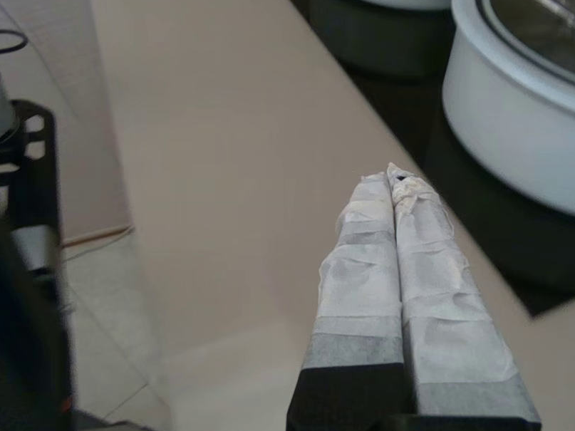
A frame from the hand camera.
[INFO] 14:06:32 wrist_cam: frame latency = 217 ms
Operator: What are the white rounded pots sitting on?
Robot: They are sitting on a flat, dark surface next to the beige countertop.
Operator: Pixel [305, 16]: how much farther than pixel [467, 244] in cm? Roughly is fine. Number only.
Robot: 27
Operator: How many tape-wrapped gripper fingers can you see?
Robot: Two fingers.
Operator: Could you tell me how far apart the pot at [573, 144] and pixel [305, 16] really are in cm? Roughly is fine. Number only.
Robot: 43
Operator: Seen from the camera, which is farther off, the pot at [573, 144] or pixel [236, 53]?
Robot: pixel [236, 53]
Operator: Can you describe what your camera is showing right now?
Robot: My gripper's fingers, wrapped in pale tape, reach over a plain beige surface. At the upper right, white rounded pots sit on a dark surface. On the left there is a dark object with cut-out holes, and a pale tiled floor lies below.
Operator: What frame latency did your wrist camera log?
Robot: The logged frame latency was 217 ms.
